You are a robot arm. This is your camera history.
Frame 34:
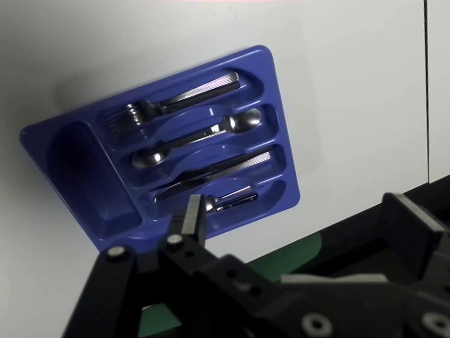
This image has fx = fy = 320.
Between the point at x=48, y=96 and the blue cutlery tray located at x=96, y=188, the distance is 150 millimetres.
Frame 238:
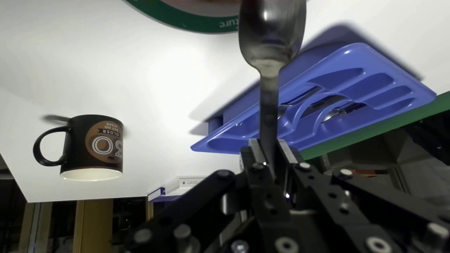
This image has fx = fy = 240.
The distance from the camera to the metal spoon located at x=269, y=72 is 151 millimetres.
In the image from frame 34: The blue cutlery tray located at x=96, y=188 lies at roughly 507 millimetres from the camera.
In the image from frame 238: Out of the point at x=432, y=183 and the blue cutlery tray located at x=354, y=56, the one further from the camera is the point at x=432, y=183.
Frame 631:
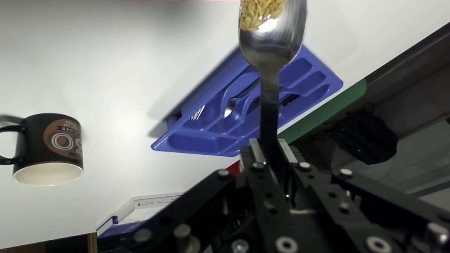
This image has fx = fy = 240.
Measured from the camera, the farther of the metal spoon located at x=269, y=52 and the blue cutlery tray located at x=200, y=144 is the blue cutlery tray.
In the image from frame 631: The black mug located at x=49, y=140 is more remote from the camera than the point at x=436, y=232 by 278 millimetres.
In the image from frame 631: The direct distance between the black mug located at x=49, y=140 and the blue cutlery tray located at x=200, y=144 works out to 310 millimetres.
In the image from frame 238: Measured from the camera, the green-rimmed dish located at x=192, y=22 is 166 millimetres away.
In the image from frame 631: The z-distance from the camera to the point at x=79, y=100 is 381 millimetres.
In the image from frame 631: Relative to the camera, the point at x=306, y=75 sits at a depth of 432 millimetres.
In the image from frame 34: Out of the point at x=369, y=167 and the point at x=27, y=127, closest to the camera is the point at x=27, y=127.
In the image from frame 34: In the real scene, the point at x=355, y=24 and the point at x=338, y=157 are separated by 222 millimetres, point to point.
